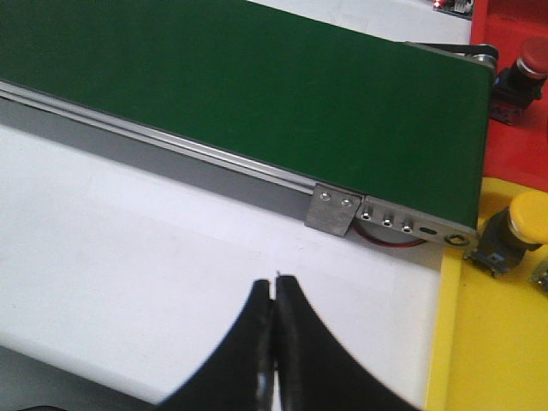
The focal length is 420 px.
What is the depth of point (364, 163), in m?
0.297
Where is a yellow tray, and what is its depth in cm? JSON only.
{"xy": [488, 343], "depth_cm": 31.2}
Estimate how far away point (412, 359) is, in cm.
30.5
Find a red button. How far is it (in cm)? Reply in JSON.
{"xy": [533, 56], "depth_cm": 34.5}
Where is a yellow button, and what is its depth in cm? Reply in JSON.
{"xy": [524, 218], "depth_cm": 27.5}
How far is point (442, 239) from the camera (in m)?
0.293
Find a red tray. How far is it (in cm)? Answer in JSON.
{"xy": [514, 138], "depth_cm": 39.8}
